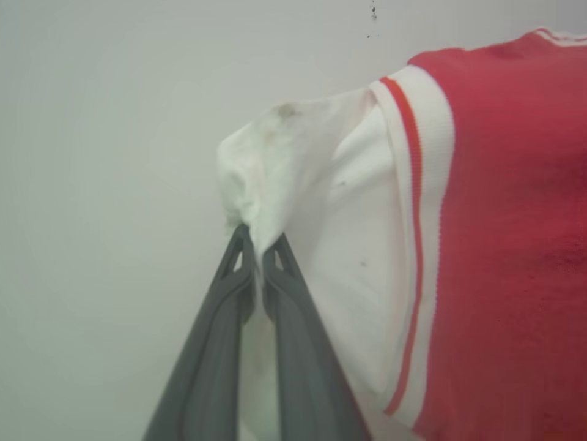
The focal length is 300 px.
**Tell me the distance between the spot at pixel <120, 125> and the spot at pixel <90, 397>. I need it in centimeters. Digits only.**
28.1

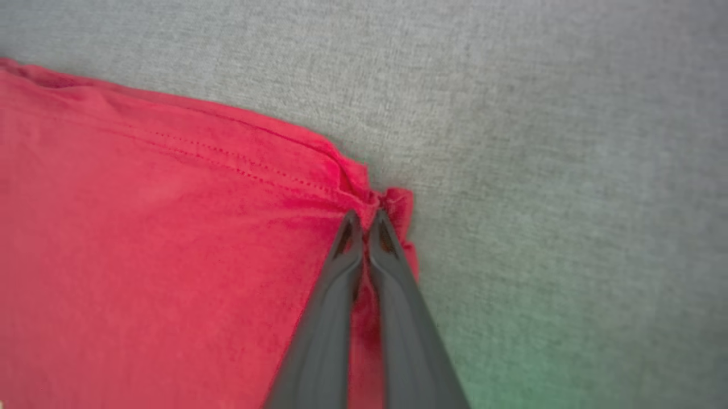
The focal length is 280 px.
**Tell me the distance between the garment @ <171, 226> and the spot at pixel <330, 120>. I need it in centimeters. Digits only.**
9.0

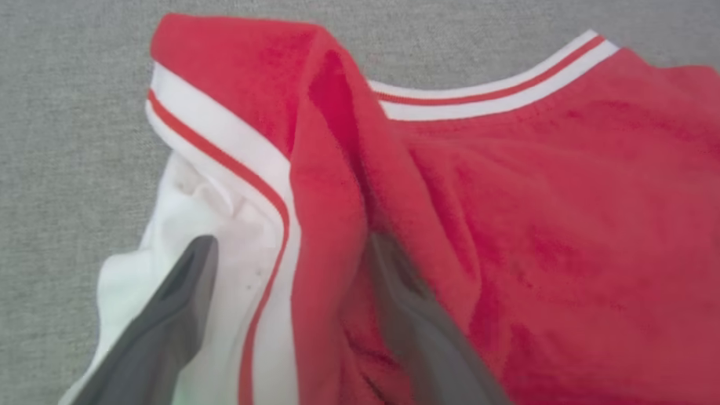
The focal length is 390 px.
**Tell me the distance between the spot at pixel <206, 260> and the white panel @ <215, 200>. I need it in centimeters. Digits only.**
3.0

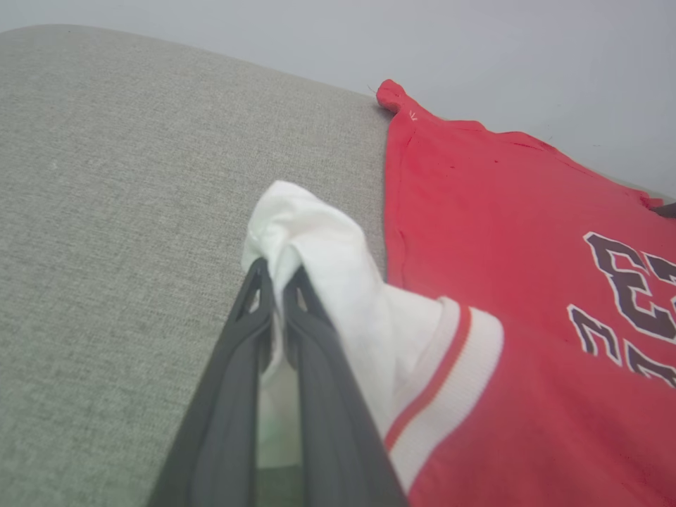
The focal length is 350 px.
**Tell me the distance between the spot at pixel <634, 48> and the pale wall @ <334, 36>. I need it in centimeters. Digits only.**
39.6

